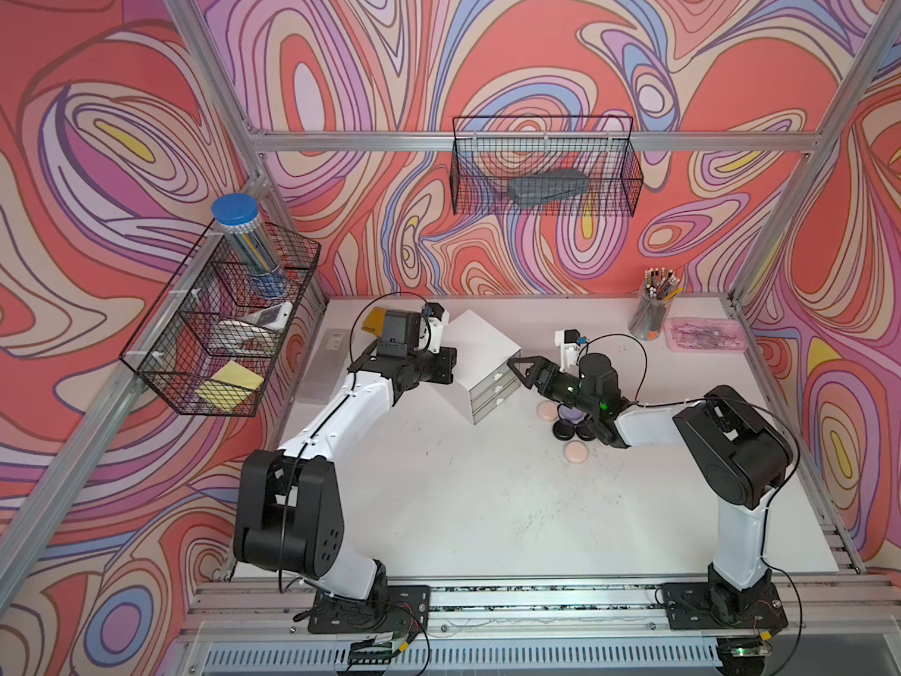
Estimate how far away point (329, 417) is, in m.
0.523
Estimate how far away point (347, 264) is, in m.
1.175
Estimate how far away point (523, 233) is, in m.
1.118
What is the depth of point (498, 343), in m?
0.962
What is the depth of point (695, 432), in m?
0.540
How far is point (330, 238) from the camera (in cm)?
111.1
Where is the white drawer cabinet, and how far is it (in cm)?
(481, 378), 88.6 cm
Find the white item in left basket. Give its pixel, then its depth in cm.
(279, 315), 74.1 cm
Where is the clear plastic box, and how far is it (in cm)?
(333, 349), 108.3 cm
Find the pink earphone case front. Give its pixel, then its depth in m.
(573, 448), 0.928 m
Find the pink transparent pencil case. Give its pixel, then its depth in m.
(686, 333), 1.133 m
